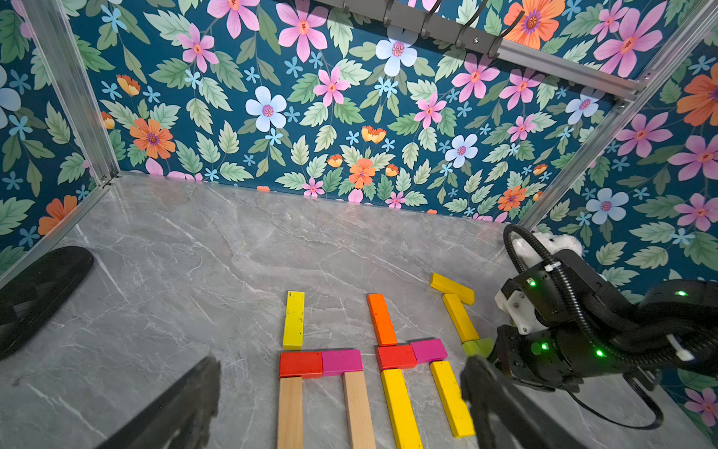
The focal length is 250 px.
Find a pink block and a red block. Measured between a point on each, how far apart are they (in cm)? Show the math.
Pink block: at (340, 362), depth ~ 37.1 cm
Red block: at (297, 363), depth ~ 35.4 cm
Gap in the image plane ~ 6.0 cm
Depth gap = 37.1 - 35.4 = 1.7 cm
Distance = sqrt(gap in the image plane**2 + depth gap**2) = sqrt(6.0**2 + 1.7**2) = 6.2 cm
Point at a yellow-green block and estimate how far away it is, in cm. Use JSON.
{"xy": [447, 385], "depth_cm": 38.3}
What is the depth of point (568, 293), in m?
0.273
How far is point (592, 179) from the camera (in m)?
0.658
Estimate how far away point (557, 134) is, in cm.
64.1
